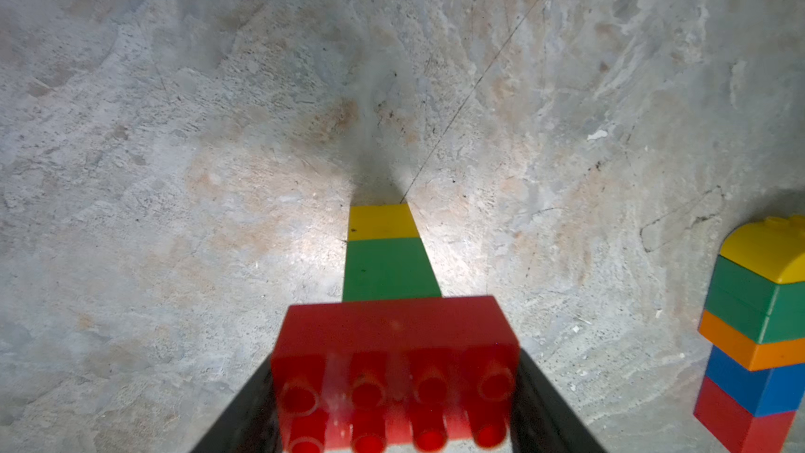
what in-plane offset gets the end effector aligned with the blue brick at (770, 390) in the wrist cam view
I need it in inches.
Approximately 9.3 inches right and 4.4 inches down.
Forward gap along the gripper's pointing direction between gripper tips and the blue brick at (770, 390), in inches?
2.4 inches ahead.
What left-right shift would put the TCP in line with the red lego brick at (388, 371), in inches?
0.1 inches left, more or less.
